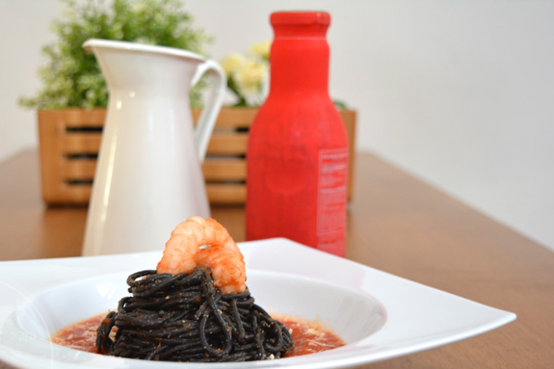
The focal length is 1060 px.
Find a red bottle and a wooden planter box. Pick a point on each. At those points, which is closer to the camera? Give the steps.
Red bottle: at (298, 143), depth ≈ 78.9 cm
Wooden planter box: at (84, 148), depth ≈ 106.9 cm
Depths: 78.9 < 106.9
Answer: red bottle
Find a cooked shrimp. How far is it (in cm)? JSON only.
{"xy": [204, 253], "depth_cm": 60.9}
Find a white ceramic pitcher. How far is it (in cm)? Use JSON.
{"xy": [148, 145], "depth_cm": 79.8}
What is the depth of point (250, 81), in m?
1.098
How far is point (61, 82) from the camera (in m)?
1.094
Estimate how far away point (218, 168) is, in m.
1.078
